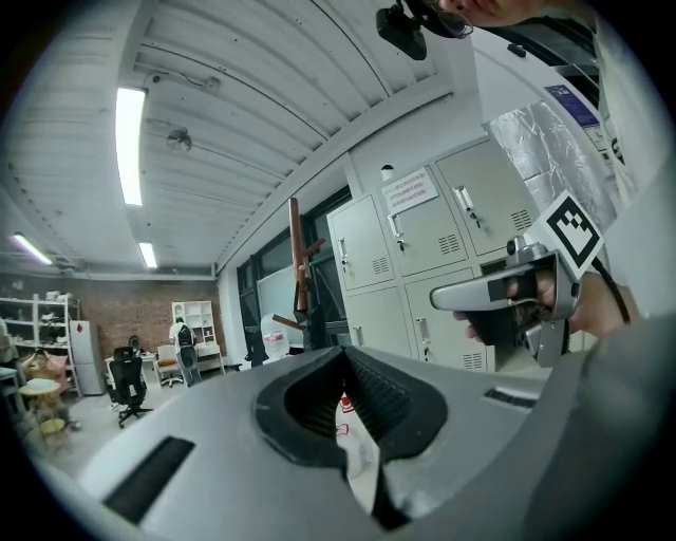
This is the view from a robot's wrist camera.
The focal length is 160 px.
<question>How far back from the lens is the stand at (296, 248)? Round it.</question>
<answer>About 0.47m</answer>
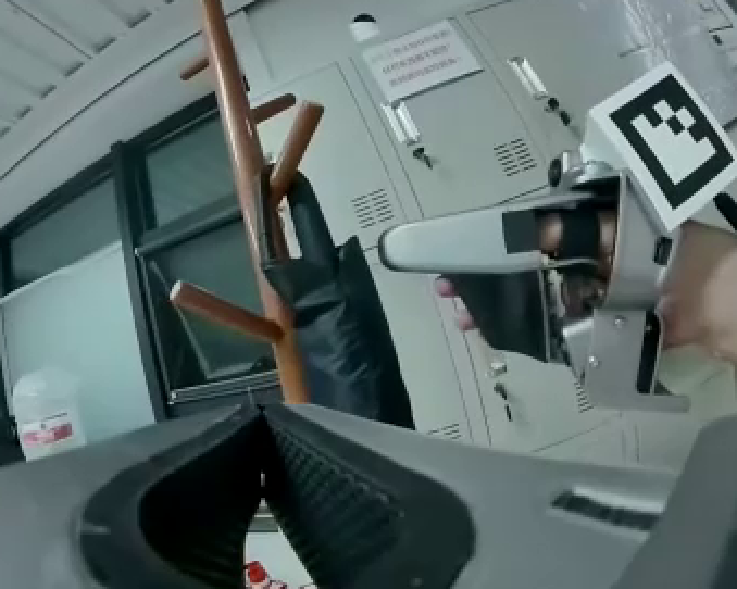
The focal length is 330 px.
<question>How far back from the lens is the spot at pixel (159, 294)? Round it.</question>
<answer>About 1.44m</answer>
